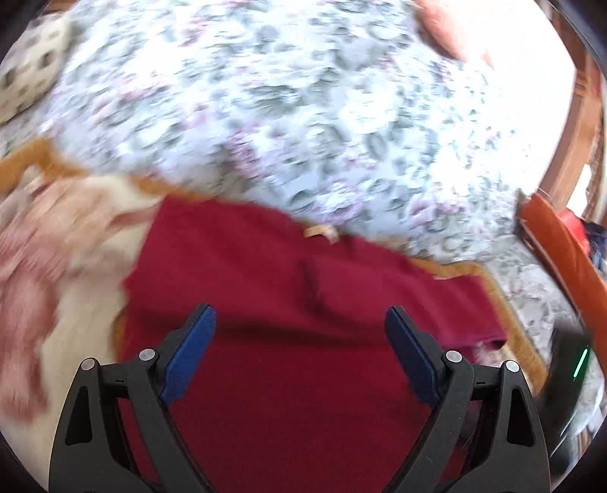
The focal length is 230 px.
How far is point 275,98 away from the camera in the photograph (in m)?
0.29

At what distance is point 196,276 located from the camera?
0.18 meters

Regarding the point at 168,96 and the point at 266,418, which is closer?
the point at 266,418

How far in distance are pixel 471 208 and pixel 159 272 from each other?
1.824 feet

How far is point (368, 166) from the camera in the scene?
1.142 feet

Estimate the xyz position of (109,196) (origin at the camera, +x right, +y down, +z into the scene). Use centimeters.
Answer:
(-24.7, -6.7, 22.1)

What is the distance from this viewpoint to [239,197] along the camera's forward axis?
0.33 meters

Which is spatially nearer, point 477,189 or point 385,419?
point 385,419

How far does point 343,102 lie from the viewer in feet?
1.04

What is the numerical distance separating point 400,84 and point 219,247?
408 mm

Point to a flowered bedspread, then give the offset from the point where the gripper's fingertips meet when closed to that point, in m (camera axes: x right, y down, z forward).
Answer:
(303,94), offset (0.005, -0.268, 0.172)

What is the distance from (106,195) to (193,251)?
0.17 meters

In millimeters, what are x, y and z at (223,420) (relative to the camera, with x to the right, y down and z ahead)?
(-44, 98, 101)

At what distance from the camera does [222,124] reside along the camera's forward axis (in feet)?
0.94

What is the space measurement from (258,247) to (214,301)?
9.2 centimetres

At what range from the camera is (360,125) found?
332 mm

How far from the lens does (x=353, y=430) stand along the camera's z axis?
0.12m

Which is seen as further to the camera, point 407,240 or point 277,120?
point 407,240
